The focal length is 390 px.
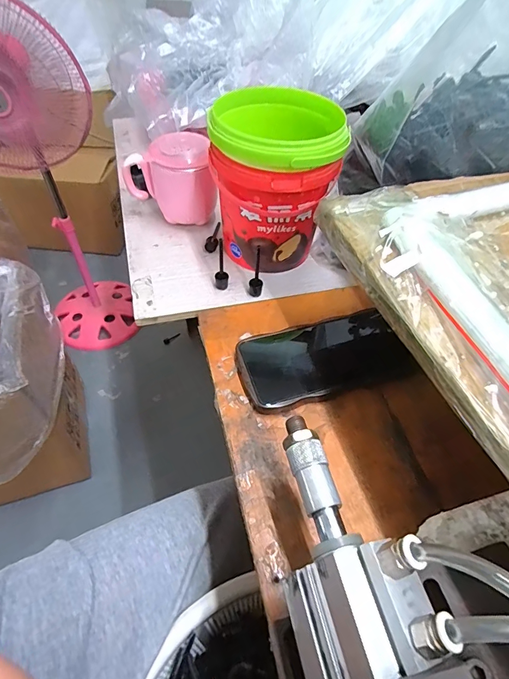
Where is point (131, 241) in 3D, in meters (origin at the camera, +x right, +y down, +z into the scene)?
(-0.152, -0.121, 0.488)

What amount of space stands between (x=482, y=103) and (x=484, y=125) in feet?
0.13

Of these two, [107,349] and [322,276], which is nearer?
[322,276]

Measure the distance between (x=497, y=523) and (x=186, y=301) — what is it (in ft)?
1.08

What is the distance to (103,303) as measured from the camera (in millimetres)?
1342

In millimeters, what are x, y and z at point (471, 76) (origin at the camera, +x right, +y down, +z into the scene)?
(223, -270, 405)

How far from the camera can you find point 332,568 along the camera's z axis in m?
0.19

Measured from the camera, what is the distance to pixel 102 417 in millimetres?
1142

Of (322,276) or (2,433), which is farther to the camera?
(2,433)

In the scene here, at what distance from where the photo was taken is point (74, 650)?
33.9 cm

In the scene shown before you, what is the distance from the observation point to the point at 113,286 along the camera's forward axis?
1.39 metres

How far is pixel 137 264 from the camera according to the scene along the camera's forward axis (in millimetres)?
463

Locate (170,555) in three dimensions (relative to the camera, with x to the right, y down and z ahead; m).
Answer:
(-0.087, 0.225, 0.412)

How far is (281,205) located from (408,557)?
1.023 ft

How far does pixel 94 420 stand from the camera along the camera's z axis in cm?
113.3

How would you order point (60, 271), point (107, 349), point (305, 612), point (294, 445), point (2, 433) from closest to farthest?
point (305, 612), point (294, 445), point (2, 433), point (107, 349), point (60, 271)

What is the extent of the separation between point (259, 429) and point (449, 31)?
1.563 feet

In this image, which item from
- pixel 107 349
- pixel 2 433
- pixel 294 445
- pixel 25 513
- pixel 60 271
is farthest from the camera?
pixel 60 271

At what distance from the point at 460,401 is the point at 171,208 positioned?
40.3cm

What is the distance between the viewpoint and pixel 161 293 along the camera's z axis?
0.44 meters

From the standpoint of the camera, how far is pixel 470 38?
43.3cm

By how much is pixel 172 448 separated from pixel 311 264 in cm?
80.4

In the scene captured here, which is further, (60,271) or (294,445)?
(60,271)
